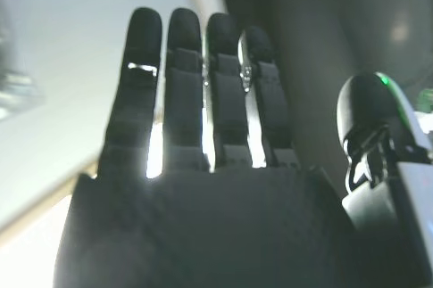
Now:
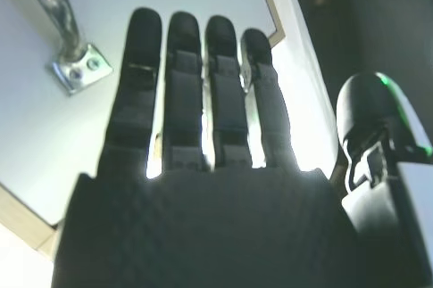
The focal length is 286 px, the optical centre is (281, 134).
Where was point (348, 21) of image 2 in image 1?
[277, 70]
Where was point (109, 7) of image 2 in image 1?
[47, 30]
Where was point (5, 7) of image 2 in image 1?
out of view
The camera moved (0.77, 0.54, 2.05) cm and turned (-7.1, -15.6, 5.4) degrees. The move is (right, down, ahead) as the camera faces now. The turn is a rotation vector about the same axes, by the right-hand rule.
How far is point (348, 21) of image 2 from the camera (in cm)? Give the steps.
Match in image 1: (277, 70)
Lens distortion: small
Without the rotation = (277, 70) rotated by (7.1, 15.6, -5.4) degrees = (350, 26)
Shift in y = 26 - 21 = 5 px, too small to triangulate
Depth by eye ≈ 79.9 cm
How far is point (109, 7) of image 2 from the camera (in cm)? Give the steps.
Match in image 1: (47, 30)
Lens distortion: too large to triangulate
Depth by eye ≈ 19.1 cm
